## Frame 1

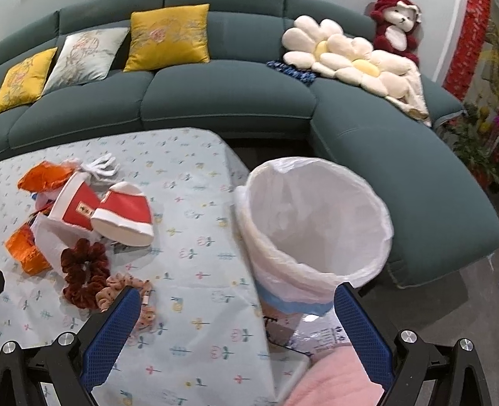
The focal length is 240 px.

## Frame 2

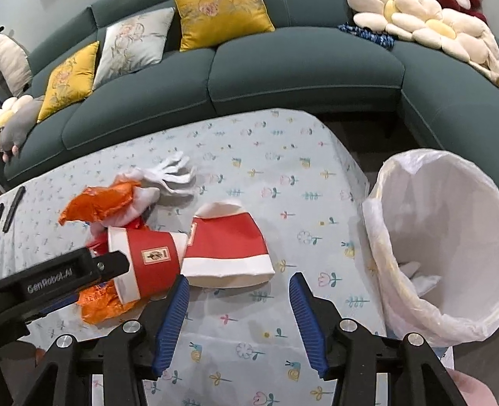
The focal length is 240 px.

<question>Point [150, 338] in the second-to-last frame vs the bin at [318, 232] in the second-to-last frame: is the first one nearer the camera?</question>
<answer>Yes.</answer>
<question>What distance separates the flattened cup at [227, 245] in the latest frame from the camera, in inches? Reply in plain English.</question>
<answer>Estimated at 9 inches.</answer>
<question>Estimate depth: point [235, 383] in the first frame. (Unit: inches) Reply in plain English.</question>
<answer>Around 8 inches.</answer>
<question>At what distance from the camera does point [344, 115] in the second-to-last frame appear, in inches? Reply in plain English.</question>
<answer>31 inches.</answer>
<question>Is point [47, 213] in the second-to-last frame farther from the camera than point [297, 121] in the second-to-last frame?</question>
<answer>No.</answer>
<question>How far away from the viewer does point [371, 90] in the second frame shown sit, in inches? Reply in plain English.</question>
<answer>Somewhere near 27 inches.</answer>
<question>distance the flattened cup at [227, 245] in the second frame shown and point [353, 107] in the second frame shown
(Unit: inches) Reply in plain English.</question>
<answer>Looks like 32 inches.</answer>
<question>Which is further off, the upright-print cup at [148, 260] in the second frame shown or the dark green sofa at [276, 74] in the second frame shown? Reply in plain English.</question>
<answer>The dark green sofa, by depth.</answer>
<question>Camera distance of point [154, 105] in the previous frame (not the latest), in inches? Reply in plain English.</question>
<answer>Its depth is about 31 inches.</answer>
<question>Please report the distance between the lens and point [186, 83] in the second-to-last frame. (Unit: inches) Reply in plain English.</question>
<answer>I'd say 33 inches.</answer>
